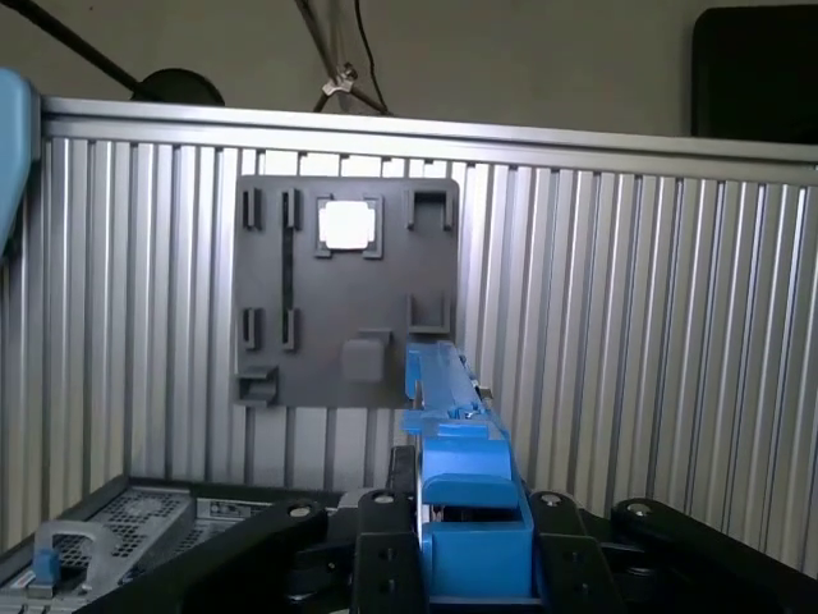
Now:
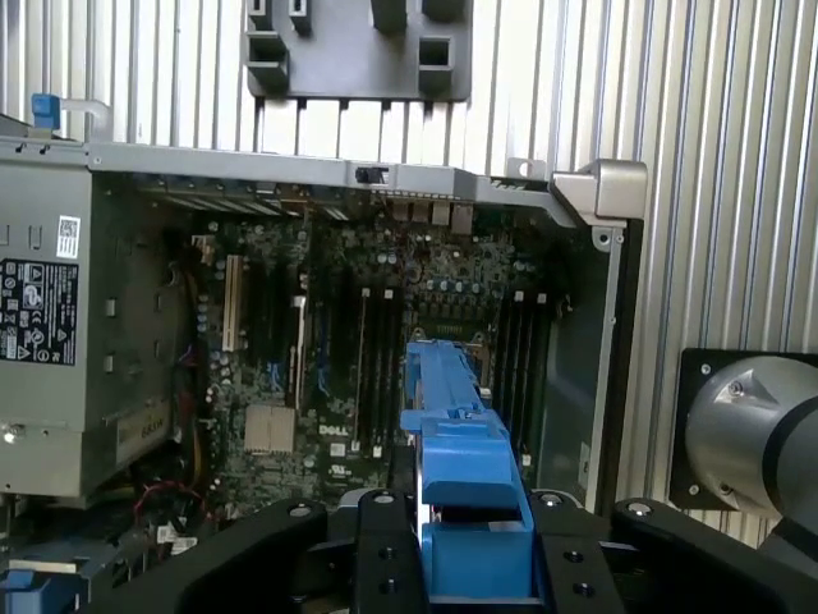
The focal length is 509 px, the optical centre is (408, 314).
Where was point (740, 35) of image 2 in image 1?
[716, 342]
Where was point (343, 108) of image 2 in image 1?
[330, 413]
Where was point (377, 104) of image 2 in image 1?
[363, 411]
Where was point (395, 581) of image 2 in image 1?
on the gripper
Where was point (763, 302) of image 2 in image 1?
hidden
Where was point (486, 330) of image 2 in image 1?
out of view
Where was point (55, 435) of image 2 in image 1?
out of view
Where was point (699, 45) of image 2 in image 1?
[676, 353]
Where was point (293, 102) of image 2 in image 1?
[281, 409]
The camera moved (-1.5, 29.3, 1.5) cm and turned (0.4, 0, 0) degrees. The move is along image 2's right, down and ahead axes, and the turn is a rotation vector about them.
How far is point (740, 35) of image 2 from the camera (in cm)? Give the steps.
Match in image 1: (716, 342)
Lens distortion: small
Corrected for the turn = (716, 342) rotated by (-0.4, 0, 0) degrees = (716, 346)
Disparity in y = 346 − 35 = 311 px
Pixels from centre = 346 − 314 = 32 px
Depth = (focal length × move down − pixels from centre × move ahead) / disparity = (509 × 29.3 − 32 × 1.5) / 311 = (14913.7 − 48) / 311 = 14865.7 / 311 = 47.8 cm
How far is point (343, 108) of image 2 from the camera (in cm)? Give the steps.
Match in image 1: (330, 413)
Lens distortion: small
Corrected for the turn = (330, 413) rotated by (-0.4, 0, 0) degrees = (330, 417)
Disparity in y = 417 − 108 = 309 px
Pixels from centre = 417 − 314 = 103 px
Depth = (focal length × move down − pixels from centre × move ahead) / disparity = (509 × 29.3 − 103 × 1.5) / 309 = (14913.7 − 154.5) / 309 = 14759.2 / 309 = 47.8 cm
